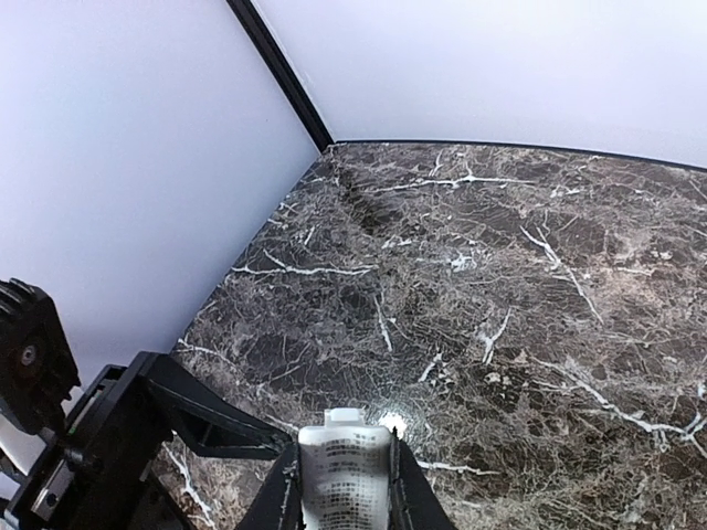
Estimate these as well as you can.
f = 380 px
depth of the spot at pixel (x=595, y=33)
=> 35 centimeters.
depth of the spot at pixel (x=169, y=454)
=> 46 centimeters.
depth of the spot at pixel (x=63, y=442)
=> 12 centimeters.
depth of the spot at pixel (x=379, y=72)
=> 61 centimeters.
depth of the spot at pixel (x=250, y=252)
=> 67 centimeters.
